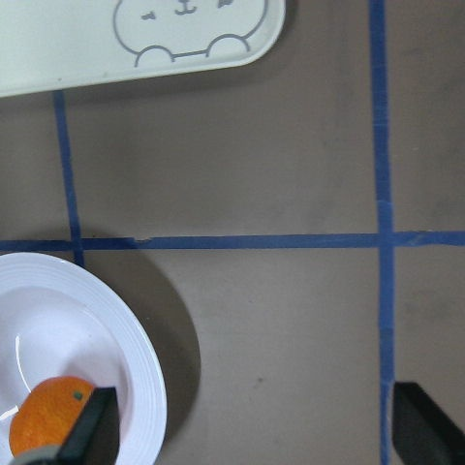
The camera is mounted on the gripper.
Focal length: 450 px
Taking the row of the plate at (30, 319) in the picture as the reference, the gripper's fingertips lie below it.
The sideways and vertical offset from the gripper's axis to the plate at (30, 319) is 179 mm left and 45 mm down.
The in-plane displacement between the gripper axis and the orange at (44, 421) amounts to 145 mm left and 105 mm down.
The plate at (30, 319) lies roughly 298 mm from the fingertips.
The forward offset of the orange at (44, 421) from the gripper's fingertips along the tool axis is 169 mm.
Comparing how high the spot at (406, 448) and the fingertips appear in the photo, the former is lower.
